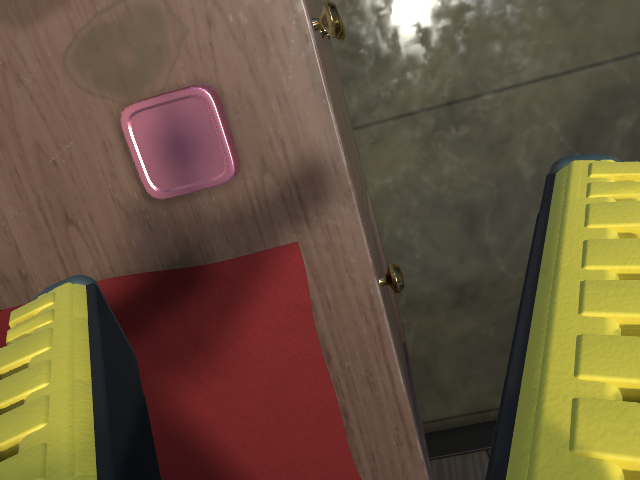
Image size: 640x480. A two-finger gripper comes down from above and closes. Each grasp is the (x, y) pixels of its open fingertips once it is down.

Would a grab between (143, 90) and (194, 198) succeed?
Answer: Yes

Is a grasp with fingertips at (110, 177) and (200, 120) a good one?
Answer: No

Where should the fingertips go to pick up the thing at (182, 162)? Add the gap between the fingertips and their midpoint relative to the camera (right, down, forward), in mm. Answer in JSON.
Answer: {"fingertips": [[172, 82], [205, 195]], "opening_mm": 90, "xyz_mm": [-102, -78, 447]}

